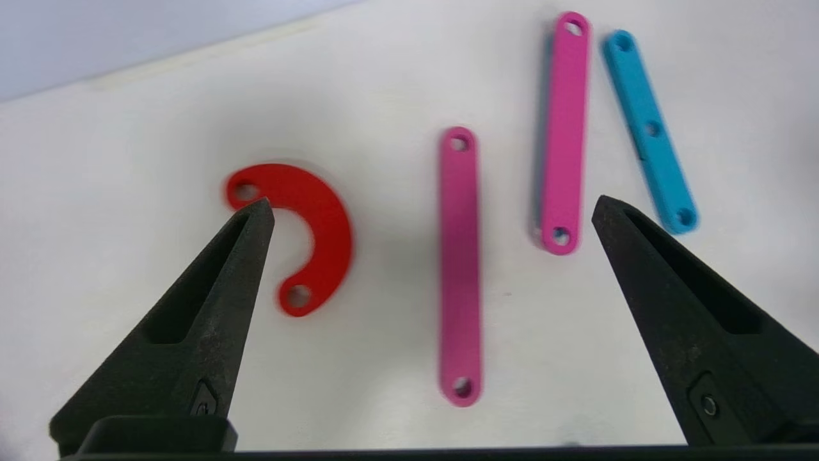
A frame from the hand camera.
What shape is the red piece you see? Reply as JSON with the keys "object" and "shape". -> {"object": "red piece", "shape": "curved arc"}
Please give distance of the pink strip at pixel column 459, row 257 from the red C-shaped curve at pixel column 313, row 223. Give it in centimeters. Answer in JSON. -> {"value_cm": 6.7}
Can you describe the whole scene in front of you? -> I see several flat, colourful pieces with holes in them lying on a white surface: a red curved one, two pink straight ones and a blue straight one. The two black fingers of my gripper come in from the lower left and lower right.
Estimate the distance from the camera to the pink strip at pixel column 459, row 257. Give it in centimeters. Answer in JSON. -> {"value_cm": 19.0}
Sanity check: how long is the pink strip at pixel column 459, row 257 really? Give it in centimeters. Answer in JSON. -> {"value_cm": 12.8}
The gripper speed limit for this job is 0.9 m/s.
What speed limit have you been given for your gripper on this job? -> My gripper speed limit for this job is 0.9 m/s.
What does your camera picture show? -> It shows a red curved piece, two pink bars and a blue bar on a white surface, with my black gripper fingers at the edges.
